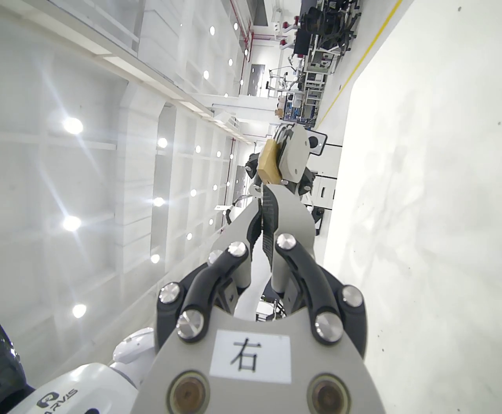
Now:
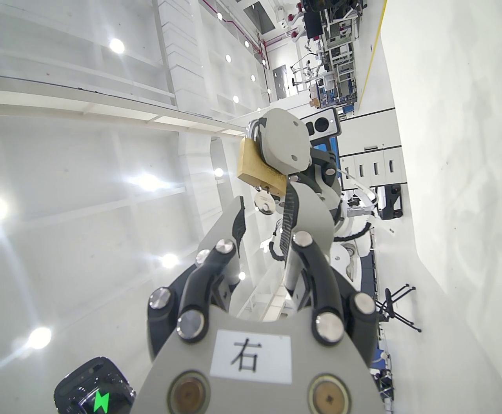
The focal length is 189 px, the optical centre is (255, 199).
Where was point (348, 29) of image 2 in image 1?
[328, 62]
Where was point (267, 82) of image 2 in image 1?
[243, 73]
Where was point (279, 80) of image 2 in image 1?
[254, 77]
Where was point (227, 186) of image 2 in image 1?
[167, 160]
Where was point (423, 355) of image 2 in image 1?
hidden
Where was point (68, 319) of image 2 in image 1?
out of view
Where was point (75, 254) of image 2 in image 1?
out of view
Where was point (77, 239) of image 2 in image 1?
out of view
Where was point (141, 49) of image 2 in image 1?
out of view
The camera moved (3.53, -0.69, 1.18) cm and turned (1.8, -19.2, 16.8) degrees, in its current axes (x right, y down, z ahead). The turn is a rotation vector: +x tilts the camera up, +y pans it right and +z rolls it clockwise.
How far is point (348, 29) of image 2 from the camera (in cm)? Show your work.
In image 1: (328, 62)
Lens distortion: too large to triangulate
Depth by eye ≈ 390.5 cm
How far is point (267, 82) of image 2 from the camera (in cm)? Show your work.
In image 1: (243, 73)
Lens distortion: small
Without the rotation = (243, 73) rotated by (-1.8, 19.2, -16.8) degrees = (271, 80)
Shift in x = 271 − 267 = 4 px, too small to triangulate
Depth by eye ≈ 702.9 cm
